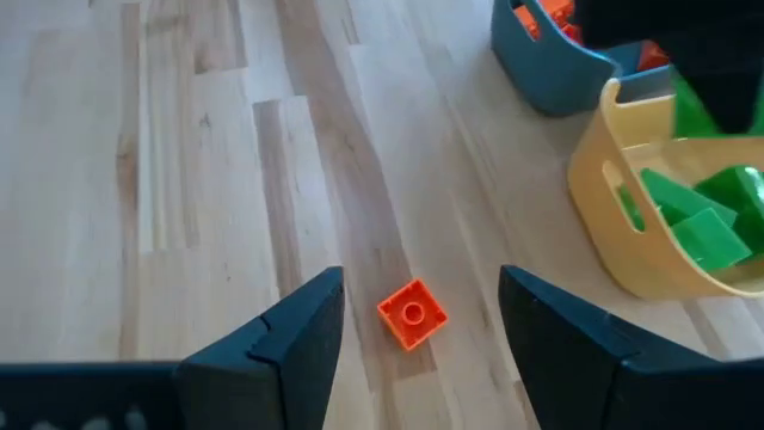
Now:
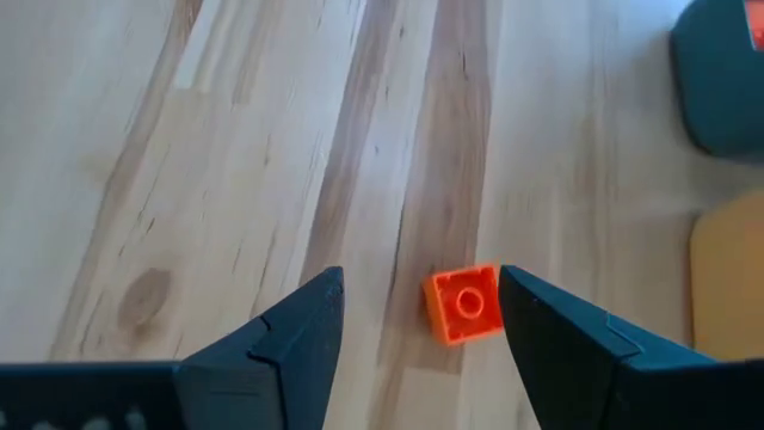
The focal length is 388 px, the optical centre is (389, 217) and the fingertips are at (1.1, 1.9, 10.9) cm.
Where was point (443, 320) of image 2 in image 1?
[398, 334]
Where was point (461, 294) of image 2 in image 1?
[405, 309]
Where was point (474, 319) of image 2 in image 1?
[421, 323]
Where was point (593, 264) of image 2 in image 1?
[502, 237]
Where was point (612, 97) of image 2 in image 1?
[466, 108]
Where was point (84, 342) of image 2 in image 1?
out of view
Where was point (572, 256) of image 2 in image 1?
[485, 239]
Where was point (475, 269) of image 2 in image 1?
[407, 286]
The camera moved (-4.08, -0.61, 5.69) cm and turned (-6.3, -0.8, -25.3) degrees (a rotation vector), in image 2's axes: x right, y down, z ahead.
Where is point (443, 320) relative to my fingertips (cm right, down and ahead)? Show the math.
Same point in image 1: (398, 334)
Lens distortion: small
Without the rotation = (398, 334) rotated by (6.3, 0.8, 25.3) degrees = (363, 284)
Parallax in x = 363 - 443 = -80 px
Pixels from centre = 363 - 389 = -26 px
Depth = (focal length * move right - pixels from centre * move ahead) / parallax = (388 * (-4.08) - (-26) * 5.69) / (-80) = (-1583.04 - (-147.94)) / (-80) = -1435.1 / (-80) = 17.9 cm
Right of the camera = (x - centre x) * depth / focal length = (443 - 389) * 17.9 / 388 = 2.5 cm
Down from the camera = (y - centre y) * depth / focal length = (320 - 217) * 17.9 / 388 = 4.8 cm
Offset = (right, down, depth) - fingertips = (2.5, 4.8, 17.9) - (1.1, 1.9, 10.9) = (1.4, 2.9, 7.0) cm
Would closing now pinch that exact spot? no
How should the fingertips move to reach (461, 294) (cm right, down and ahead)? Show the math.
Same point in image 1: (405, 309)
Lens distortion: small
Without the rotation = (405, 309) rotated by (6.3, 0.8, 25.3) degrees = (379, 265)
Parallax in x = 379 - 461 = -82 px
Pixels from centre = 379 - 389 = -10 px
Depth = (focal length * move right - pixels from centre * move ahead) / parallax = (388 * (-4.08) - (-10) * 5.69) / (-82) = (-1583.04 - (-56.9)) / (-82) = -1526.14 / (-82) = 18.6 cm
Right of the camera = (x - centre x) * depth / focal length = (461 - 389) * 18.6 / 388 = 3.5 cm
Down from the camera = (y - centre y) * depth / focal length = (294 - 217) * 18.6 / 388 = 3.7 cm
Offset = (right, down, depth) - fingertips = (3.5, 3.7, 18.6) - (1.1, 1.9, 10.9) = (2.4, 1.8, 7.7) cm
Would closing now pinch that exact spot? no
